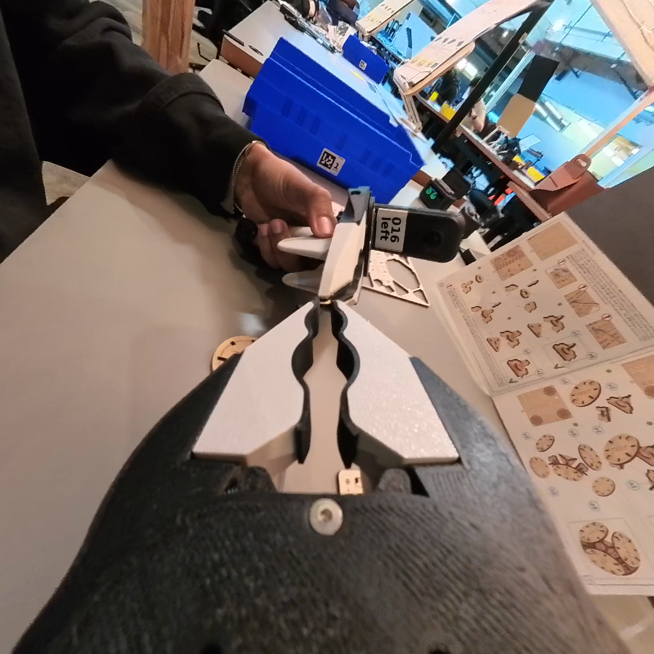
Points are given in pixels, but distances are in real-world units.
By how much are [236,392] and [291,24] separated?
1718 millimetres

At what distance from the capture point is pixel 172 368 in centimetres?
18.2

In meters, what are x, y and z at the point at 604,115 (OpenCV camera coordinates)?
(4.702, -3.576, 4.650)

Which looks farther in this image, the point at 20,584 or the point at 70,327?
the point at 70,327

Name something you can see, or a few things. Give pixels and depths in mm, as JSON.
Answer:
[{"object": "grey table", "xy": [106, 283], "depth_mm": 193}]

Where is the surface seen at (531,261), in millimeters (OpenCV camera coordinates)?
(259, -83, 347)

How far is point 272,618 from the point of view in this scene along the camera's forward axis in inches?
1.54

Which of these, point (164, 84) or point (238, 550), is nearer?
point (238, 550)

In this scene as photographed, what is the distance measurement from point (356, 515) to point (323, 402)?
0.175 m

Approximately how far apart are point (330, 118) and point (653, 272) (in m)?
0.449

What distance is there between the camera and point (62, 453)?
0.134 m

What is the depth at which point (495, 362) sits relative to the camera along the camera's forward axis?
13.64 inches

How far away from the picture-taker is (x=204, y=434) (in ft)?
0.224

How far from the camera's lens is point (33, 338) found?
6.11 inches

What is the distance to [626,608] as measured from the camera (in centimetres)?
25.1

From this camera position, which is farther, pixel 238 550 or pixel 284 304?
pixel 284 304

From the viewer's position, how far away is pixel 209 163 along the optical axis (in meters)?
0.250

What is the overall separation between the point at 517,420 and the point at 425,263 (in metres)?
0.283
